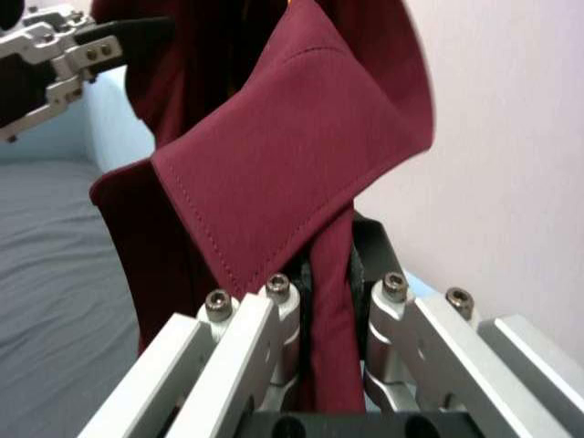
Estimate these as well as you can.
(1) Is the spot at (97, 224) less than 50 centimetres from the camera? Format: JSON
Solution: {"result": false}
